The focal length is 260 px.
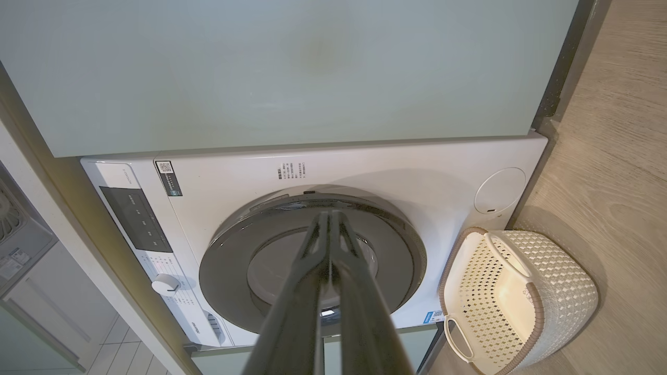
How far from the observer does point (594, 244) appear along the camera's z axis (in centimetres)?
41.0

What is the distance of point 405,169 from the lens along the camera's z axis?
448 mm

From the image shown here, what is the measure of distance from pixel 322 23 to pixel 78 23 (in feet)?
0.930

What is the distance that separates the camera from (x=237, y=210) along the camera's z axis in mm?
449

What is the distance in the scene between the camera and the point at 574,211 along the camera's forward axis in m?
0.444

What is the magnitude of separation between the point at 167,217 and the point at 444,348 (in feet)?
3.434

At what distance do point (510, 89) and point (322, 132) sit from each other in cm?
30.9

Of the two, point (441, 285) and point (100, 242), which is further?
point (441, 285)

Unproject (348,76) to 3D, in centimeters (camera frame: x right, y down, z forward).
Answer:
(2.3, -15.6, 35.5)

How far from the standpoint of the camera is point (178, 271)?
51.0 cm

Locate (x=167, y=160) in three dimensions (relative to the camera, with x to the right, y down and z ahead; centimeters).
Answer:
(-24.6, -4.0, 37.4)

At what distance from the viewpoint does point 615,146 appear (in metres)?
0.374

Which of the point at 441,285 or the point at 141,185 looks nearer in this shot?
the point at 141,185

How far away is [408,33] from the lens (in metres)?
0.336

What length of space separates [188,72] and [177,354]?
28.83 inches

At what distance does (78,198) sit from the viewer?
15.62 inches

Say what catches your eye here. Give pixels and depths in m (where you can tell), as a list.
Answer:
- door (235,260): 0.471 m
- basket (521,291)

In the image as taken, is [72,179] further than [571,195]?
No
